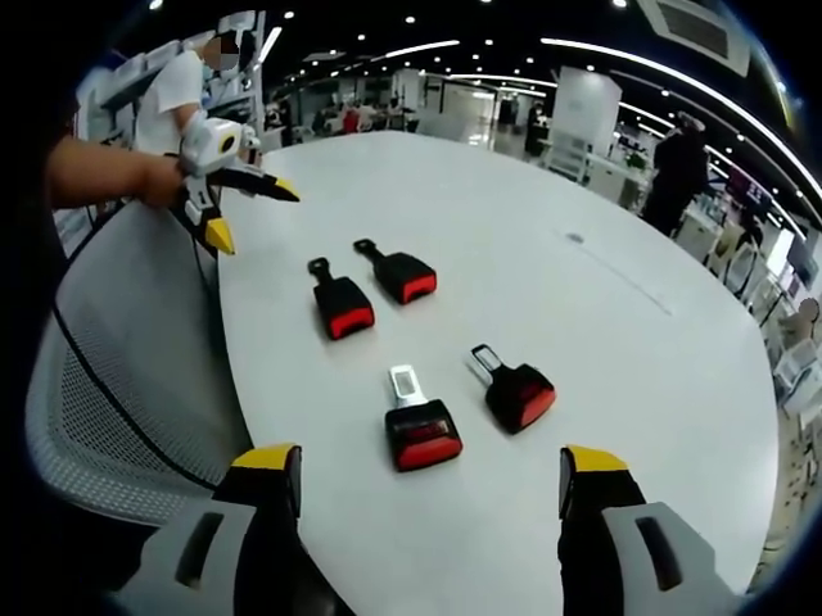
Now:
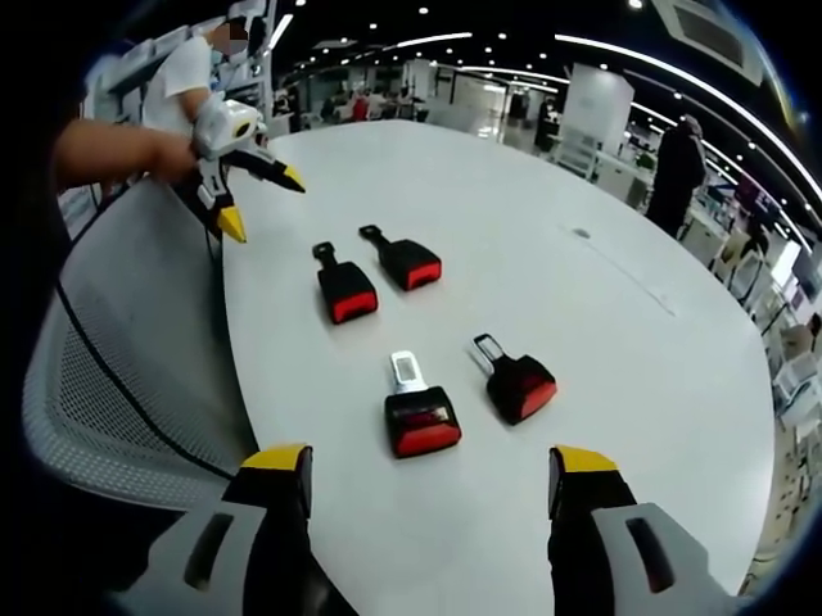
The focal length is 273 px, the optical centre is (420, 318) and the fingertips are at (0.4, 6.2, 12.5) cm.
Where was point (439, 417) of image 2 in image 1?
[440, 430]
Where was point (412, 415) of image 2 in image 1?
[413, 429]
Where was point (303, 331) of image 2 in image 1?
[300, 348]
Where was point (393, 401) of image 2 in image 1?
[394, 415]
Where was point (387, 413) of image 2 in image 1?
[388, 428]
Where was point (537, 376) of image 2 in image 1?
[535, 385]
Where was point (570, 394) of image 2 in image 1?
[568, 399]
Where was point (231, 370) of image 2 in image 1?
[231, 388]
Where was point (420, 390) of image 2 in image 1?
[420, 404]
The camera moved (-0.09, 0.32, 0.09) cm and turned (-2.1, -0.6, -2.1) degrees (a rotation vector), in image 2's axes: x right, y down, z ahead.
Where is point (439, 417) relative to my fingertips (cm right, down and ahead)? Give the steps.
Same point in image 1: (440, 430)
Lens distortion: small
Without the rotation = (440, 430) rotated by (2.1, 0.6, 2.1) degrees = (439, 419)
Disparity in y = 419 - 417 = 2 px, too small to triangulate
Estimated depth: about 18.9 cm
Right of the camera: about 1.4 cm
Down from the camera: about 7.2 cm
Offset = (right, down, depth) - fingertips = (1.4, 7.2, 18.9) - (0.4, 6.2, 12.5) = (1.0, 1.0, 6.4) cm
Between the fingers? no
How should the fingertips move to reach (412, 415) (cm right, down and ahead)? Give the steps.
Same point in image 1: (413, 429)
Lens distortion: small
Without the rotation = (413, 429) rotated by (2.1, 0.6, 2.1) degrees = (412, 417)
Disparity in y = 417 - 415 = 2 px, too small to triangulate
Estimated depth: about 18.9 cm
Right of the camera: about -0.6 cm
Down from the camera: about 7.0 cm
Offset = (right, down, depth) - fingertips = (-0.6, 7.0, 18.9) - (0.4, 6.2, 12.5) = (-1.0, 0.8, 6.4) cm
Between the fingers? no
